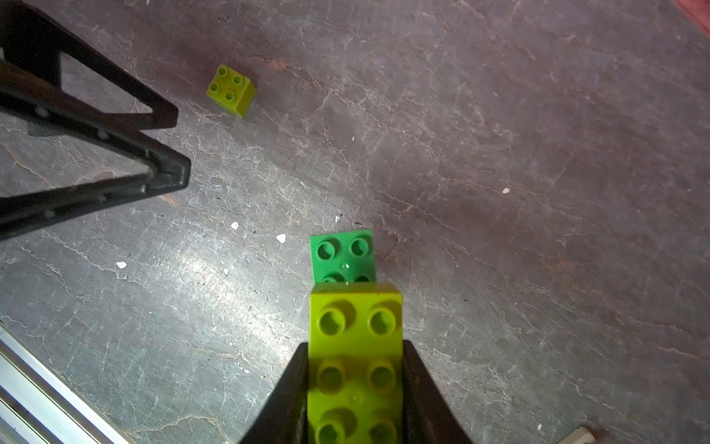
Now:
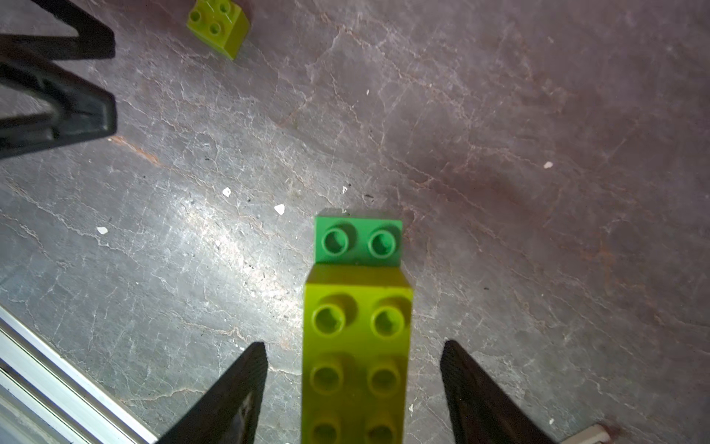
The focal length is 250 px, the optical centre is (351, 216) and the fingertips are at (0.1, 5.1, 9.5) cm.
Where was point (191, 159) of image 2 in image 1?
[204, 199]
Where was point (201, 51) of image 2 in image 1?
[216, 111]
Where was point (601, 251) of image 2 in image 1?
[560, 261]
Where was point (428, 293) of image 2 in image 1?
[415, 307]
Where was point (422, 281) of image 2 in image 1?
[408, 296]
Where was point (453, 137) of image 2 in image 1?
[426, 171]
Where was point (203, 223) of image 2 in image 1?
[213, 254]
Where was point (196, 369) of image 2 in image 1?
[202, 395]
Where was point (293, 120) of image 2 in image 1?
[292, 163]
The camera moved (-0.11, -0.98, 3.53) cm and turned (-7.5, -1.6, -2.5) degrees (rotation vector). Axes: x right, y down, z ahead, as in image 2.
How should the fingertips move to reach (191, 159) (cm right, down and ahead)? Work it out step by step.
Match in image 1: (204, 199)
Lens distortion: small
Without the rotation = (204, 199) rotated by (7.5, 1.6, 2.5) degrees = (212, 160)
Parallax in x = 212 - 191 = 21 px
Pixels from centre = 212 - 351 = -139 px
Depth = (focal length · move right - pixels from centre · move ahead) / parallax = (250 · (-0.11) - (-139) · 3.53) / 21 = (-27.5 - (-490.67)) / 21 = 463.17 / 21 = 22.1 cm
Right of the camera ≈ -14.2 cm
Down from the camera ≈ -4.7 cm
Offset = (right, down, depth) - fingertips = (-14.2, -4.7, 22.1) - (0.1, 5.1, 9.5) = (-14.3, -9.8, 12.6) cm
Between the fingers? no
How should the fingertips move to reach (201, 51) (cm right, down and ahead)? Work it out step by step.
Match in image 1: (216, 111)
Lens distortion: small
Without the rotation = (216, 111) rotated by (7.5, 1.6, 2.5) degrees = (222, 66)
Parallax in x = 222 - 201 = 21 px
Pixels from centre = 222 - 351 = -129 px
Depth = (focal length · move right - pixels from centre · move ahead) / parallax = (250 · (-0.11) - (-129) · 3.53) / 21 = (-27.5 - (-455.37)) / 21 = 427.87 / 21 = 20.4 cm
Right of the camera ≈ -12.3 cm
Down from the camera ≈ -12.6 cm
Offset = (right, down, depth) - fingertips = (-12.3, -12.6, 20.4) - (0.1, 5.1, 9.5) = (-12.4, -17.7, 10.9) cm
Between the fingers? no
